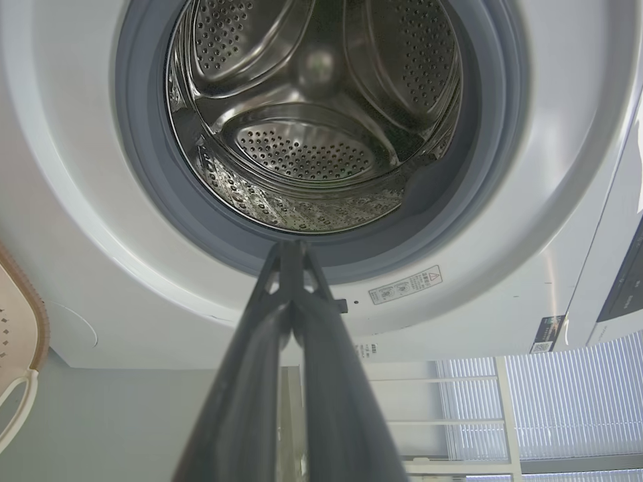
**Question:** what is distance between the point at (x=638, y=33) and the point at (x=180, y=246)
Give it in centimetres. Reply in plain English.
**Answer:** About 43.3 cm apart.

**Question:** Tell me if the point at (x=519, y=289) is farther away than the point at (x=638, y=33). Return a boolean.
**Answer:** true

**Question:** Estimate the distance that separates the point at (x=109, y=300) and the point at (x=390, y=85). Give it in centimetres. Reply in plain English.
**Answer:** Straight line: 57.4 cm.

**Question:** In this picture, how far from the camera is the point at (x=109, y=300) in centimetres? Reply in plain English.
**Answer:** Maybe 39.4 cm.

**Question:** What is the depth value of the point at (x=180, y=246) in centimetres? Reply in plain English.
**Answer:** Looks like 36.8 cm.

**Question:** What's the depth to the point at (x=269, y=65) in centimetres? Reply in plain English.
**Answer:** Roughly 60.3 cm.

